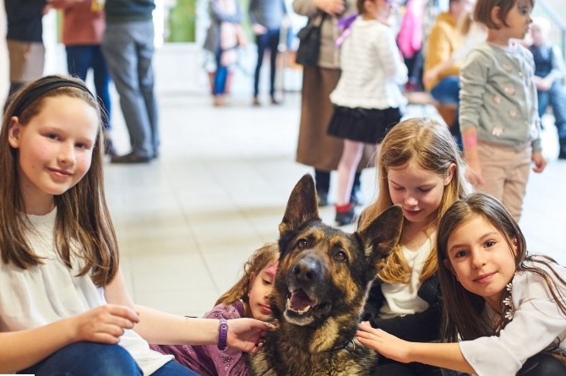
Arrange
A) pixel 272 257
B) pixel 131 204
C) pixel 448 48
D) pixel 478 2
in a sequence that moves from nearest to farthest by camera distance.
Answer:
1. pixel 272 257
2. pixel 478 2
3. pixel 131 204
4. pixel 448 48

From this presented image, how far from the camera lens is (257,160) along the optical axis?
7955 millimetres

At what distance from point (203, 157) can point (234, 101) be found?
6.48m

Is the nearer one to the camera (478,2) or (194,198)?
(478,2)

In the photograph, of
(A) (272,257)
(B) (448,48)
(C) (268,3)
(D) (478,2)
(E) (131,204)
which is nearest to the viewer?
(A) (272,257)

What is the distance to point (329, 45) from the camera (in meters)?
5.34

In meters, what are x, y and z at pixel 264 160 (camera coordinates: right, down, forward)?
(-0.19, -0.29, 7.95)

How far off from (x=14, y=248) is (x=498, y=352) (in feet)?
4.14

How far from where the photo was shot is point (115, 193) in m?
6.15

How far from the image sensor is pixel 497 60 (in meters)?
3.70

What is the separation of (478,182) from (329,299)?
165 centimetres

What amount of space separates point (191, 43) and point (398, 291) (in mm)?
15348

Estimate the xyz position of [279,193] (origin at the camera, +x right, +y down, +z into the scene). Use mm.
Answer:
(-31, 48, 6264)

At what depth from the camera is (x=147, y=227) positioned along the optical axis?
5180 mm

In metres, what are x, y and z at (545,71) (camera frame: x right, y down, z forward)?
(2.73, -1.21, 8.01)

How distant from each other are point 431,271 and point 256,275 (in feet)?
1.99

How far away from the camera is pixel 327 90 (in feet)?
18.0

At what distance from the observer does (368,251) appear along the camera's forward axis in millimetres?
2203

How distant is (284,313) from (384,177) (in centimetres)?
75

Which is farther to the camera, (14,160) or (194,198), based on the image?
(194,198)

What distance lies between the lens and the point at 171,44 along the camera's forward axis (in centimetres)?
1721

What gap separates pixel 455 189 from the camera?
2.63m

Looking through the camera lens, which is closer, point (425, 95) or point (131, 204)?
point (131, 204)
